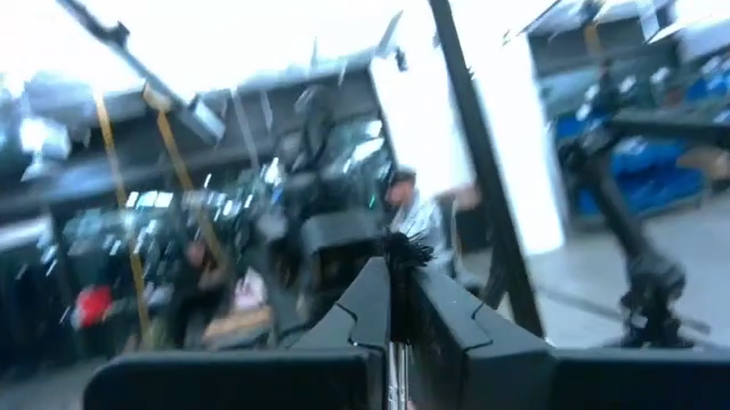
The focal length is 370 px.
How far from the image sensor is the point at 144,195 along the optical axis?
4012mm

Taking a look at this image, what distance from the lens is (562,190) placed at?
4256mm

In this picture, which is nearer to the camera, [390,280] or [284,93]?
[390,280]

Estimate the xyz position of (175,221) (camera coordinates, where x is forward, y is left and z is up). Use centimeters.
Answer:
(402.2, 210.3, -14.1)

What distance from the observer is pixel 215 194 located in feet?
13.292

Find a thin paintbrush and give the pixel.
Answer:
(396, 330)

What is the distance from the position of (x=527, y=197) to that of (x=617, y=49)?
82.50 inches

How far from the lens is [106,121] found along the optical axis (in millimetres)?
3965

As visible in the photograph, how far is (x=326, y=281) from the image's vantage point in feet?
0.811

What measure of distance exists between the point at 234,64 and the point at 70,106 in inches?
70.82

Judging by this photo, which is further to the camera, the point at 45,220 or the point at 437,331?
the point at 45,220

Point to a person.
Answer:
[416, 211]

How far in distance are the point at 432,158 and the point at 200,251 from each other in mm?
2738

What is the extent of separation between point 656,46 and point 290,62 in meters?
4.224

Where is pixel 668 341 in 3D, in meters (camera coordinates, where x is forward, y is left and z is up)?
(0.630, -0.521, -0.229)

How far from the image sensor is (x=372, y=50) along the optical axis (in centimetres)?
417.8

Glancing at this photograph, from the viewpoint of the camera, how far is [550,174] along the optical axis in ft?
13.784

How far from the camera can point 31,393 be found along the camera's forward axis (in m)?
3.900

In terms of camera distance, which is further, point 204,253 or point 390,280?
point 204,253
